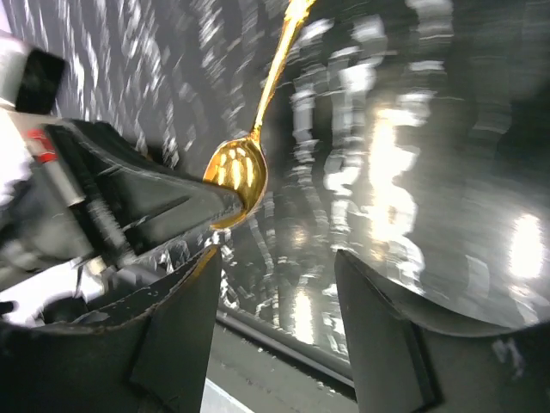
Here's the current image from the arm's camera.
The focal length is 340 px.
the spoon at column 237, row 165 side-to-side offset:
2.5cm to the left
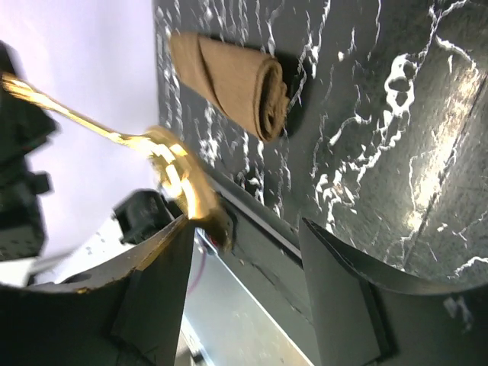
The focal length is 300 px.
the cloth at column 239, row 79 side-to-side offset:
0.6cm to the left
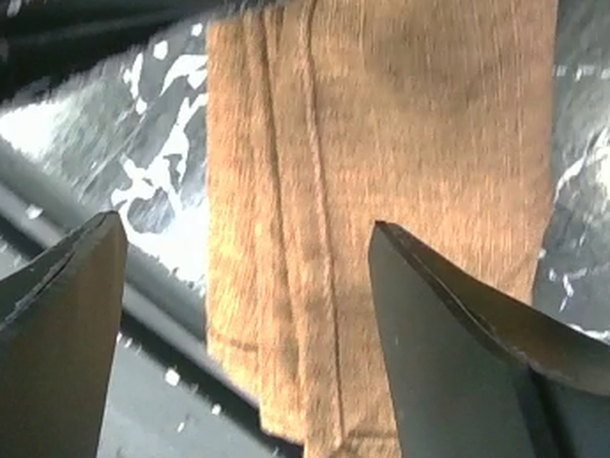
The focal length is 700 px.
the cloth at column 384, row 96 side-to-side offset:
3.4cm to the right
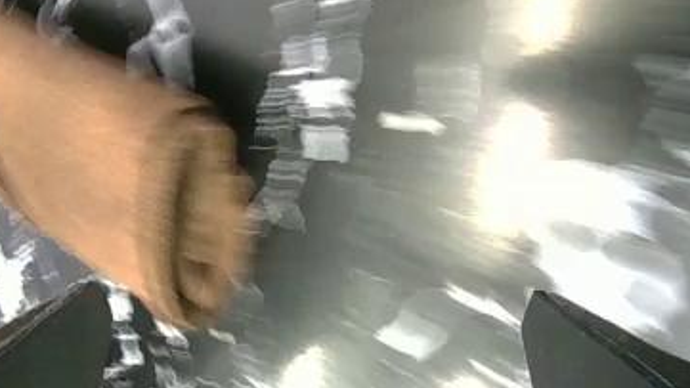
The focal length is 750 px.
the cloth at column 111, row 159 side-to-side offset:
6.7cm to the left
